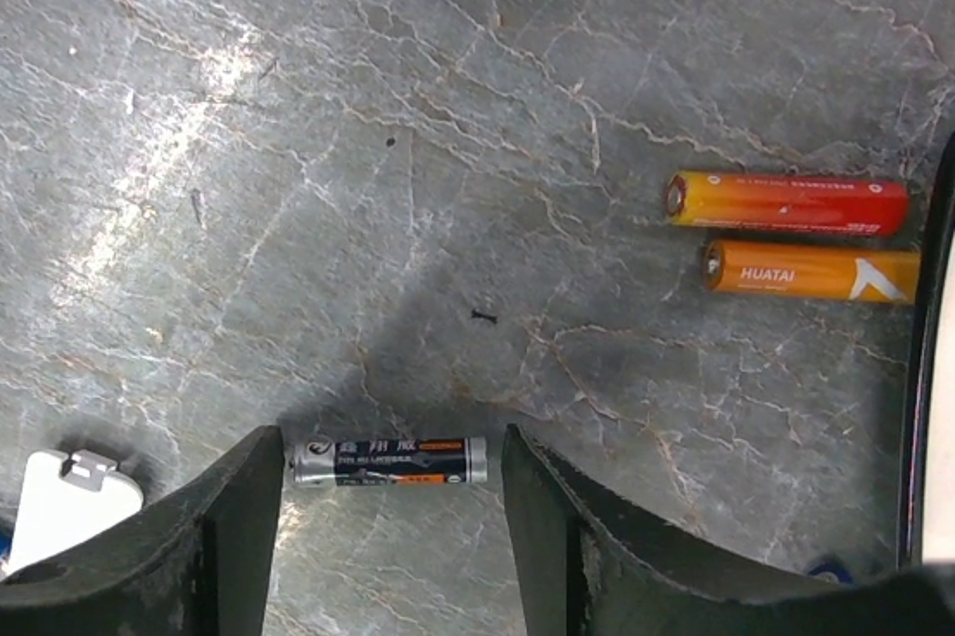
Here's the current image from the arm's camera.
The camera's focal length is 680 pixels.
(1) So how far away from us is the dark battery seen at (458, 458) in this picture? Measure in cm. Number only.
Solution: 14.5
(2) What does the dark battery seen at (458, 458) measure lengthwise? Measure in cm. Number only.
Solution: 4.3
